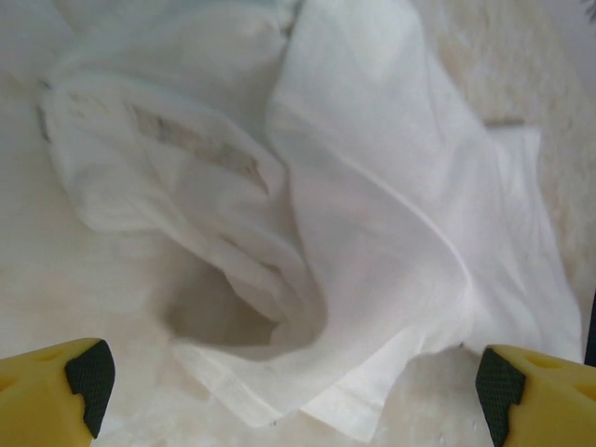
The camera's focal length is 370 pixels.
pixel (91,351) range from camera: 86 mm
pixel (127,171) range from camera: 170 mm
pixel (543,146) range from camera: 435 mm
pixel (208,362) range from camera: 172 mm
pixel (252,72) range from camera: 214 mm
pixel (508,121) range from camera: 389 mm
